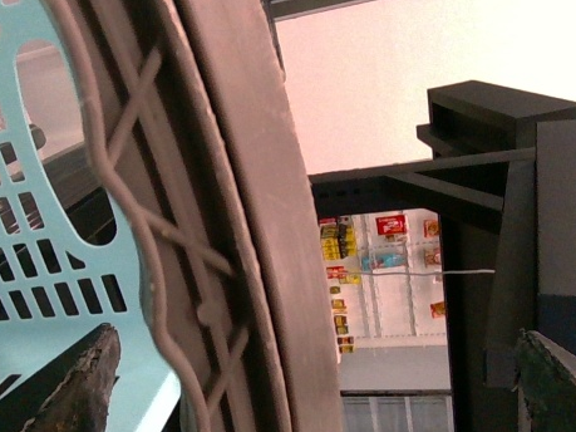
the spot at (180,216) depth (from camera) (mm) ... 67
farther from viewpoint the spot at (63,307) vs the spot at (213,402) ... spot at (63,307)
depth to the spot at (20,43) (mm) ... 237
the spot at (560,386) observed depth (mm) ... 86
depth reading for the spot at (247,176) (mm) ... 71
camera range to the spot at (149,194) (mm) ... 66
